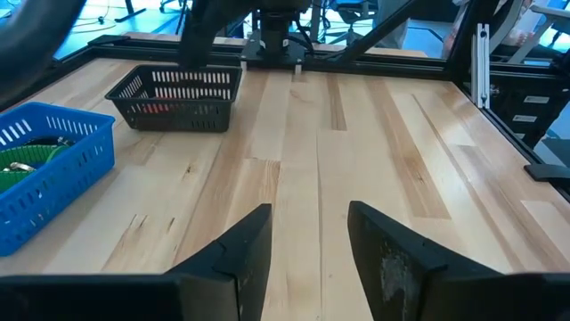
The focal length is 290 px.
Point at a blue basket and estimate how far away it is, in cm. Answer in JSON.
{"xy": [38, 197], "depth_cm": 23.7}
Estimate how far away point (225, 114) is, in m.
0.361
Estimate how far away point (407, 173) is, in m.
0.340
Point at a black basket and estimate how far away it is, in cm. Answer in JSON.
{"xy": [199, 89], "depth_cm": 43.8}
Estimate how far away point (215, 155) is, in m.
0.349
